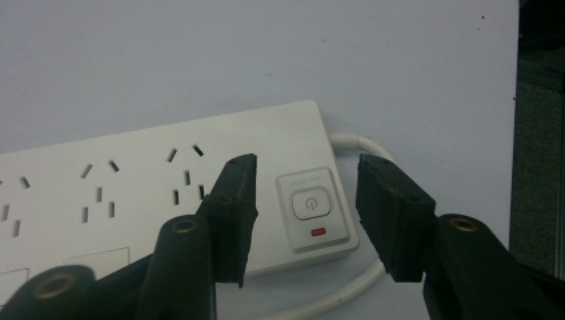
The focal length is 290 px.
How wide should I open the fingers to get around the power button, in inches? Leave out the unit.
Answer: 0.7
What's the distance from my viewpoint to the power button, in inches? Leave out the unit.
Answer: 5.5
What distance separates the strip from the camera, in inches? Leave out the unit.
Answer: 5.8
